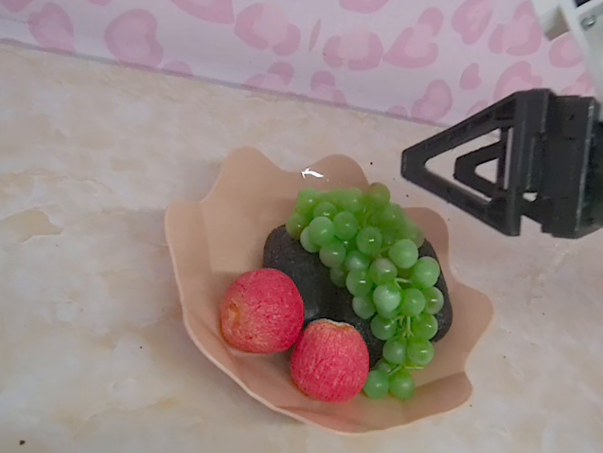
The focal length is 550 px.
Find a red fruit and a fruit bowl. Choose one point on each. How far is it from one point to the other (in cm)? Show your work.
Red fruit: pixel (262, 305), depth ≈ 35.7 cm
Fruit bowl: pixel (218, 229), depth ≈ 41.8 cm
Gap in the image plane ≈ 6.8 cm
Depth gap = 41.8 - 35.7 = 6.1 cm
Straight-line distance = sqrt(gap in the image plane^2 + depth gap^2) = sqrt(6.8^2 + 6.1^2) = 9.1 cm
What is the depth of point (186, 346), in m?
0.392
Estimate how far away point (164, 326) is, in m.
0.395
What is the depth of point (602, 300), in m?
0.625
